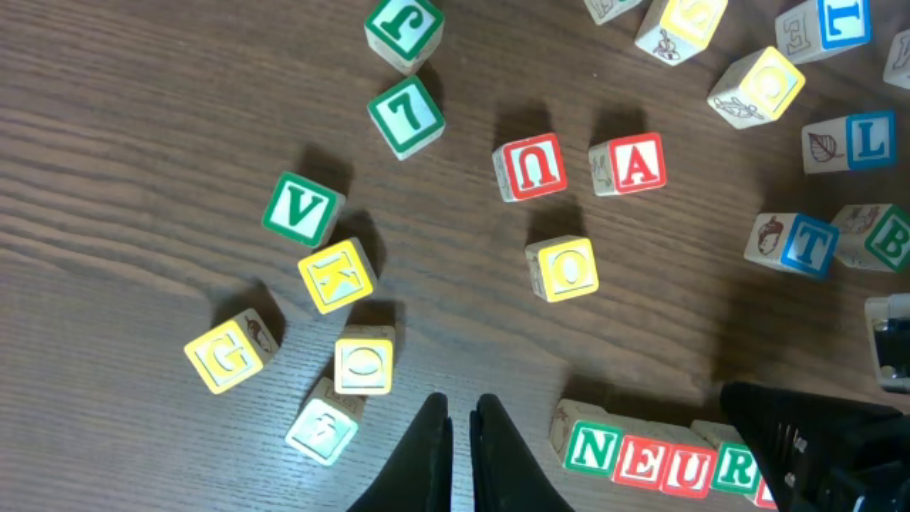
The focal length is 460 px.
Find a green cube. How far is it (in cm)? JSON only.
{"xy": [302, 212], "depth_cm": 23.2}
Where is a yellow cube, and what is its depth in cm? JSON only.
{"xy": [336, 270], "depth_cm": 23.6}
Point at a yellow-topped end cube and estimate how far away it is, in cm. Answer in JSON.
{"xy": [232, 350], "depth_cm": 23.5}
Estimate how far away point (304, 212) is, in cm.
23.2
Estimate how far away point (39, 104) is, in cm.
24.3
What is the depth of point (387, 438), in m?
0.279
